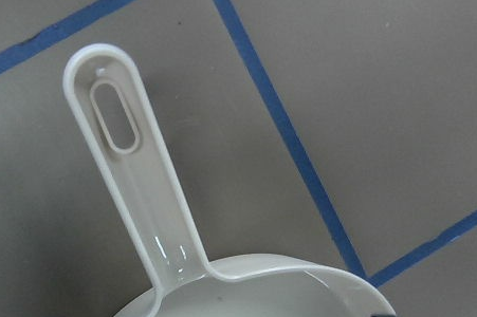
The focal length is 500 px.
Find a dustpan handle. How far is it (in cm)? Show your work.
Position in the image: (127, 146)
Edges: (85, 47), (191, 280)
Size in the image = sqrt((191 - 85)^2 + (280 - 47)^2) = 256 px
Actual size: about 15.5 cm
Depth = focal length * actual size / size in the image = 500 * 15.5 / 256 = 30.3 cm
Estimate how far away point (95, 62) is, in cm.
28.9
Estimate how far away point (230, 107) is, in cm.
30.5
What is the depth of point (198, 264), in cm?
31.3
